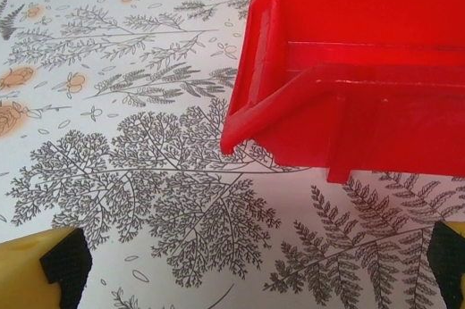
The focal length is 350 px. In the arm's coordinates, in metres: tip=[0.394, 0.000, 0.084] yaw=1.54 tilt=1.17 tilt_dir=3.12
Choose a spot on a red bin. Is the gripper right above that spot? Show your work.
Red bin: at (385, 109)
Going straight down, the gripper lands at: (266, 304)
Error right in the image ≈ 0.048 m
Error up in the image ≈ 0.053 m
Image right, in the arm's axes = (cos(yaw), sin(yaw)) = (cos(1.54), sin(1.54)) = (0.031, 1.000)
Image up, in the arm's axes = (-sin(yaw), cos(yaw)) = (-1.000, 0.031)
Move = error right · image right + error up · image up = 0.048 · (0.031, 1.000) + 0.053 · (-1.000, 0.031) = (-0.052, 0.050) m
New position = tip + move = (0.394, 0.000) + (-0.052, 0.050) = (0.342, 0.050) m
Length of the move = √((-0.052)² + 0.050²) = 0.072 m
Lined up (within 0.02 m)? 0.072 ≥ 0.02, so no
